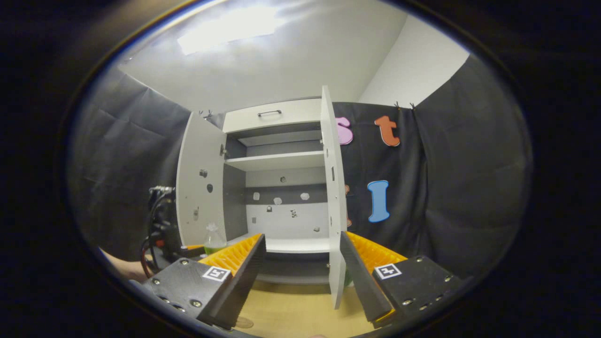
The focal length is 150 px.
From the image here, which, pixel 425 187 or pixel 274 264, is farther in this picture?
pixel 425 187

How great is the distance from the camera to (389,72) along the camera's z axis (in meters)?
1.228

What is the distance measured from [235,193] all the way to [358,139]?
845 mm

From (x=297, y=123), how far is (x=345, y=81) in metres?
1.949

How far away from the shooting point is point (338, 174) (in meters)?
0.318

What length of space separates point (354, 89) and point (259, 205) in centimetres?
242.4

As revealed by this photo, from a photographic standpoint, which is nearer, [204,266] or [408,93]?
[204,266]

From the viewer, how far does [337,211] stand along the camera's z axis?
12.76 inches

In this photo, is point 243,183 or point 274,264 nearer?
point 274,264

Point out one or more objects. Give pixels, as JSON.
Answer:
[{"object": "bottle", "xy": [213, 237]}, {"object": "coaster", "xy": [244, 322]}]

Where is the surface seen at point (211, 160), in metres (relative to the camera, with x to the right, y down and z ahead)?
(-0.362, -0.054, 0.535)

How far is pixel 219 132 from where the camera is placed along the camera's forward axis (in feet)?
1.931

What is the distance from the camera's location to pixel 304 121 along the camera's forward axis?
2.059 feet

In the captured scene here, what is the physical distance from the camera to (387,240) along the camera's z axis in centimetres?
81.9

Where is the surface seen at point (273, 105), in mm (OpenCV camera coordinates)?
(-135, -371, 666)

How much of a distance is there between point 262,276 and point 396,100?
2016 mm

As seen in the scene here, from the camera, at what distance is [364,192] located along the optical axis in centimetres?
88.1

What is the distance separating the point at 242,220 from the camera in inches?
30.14
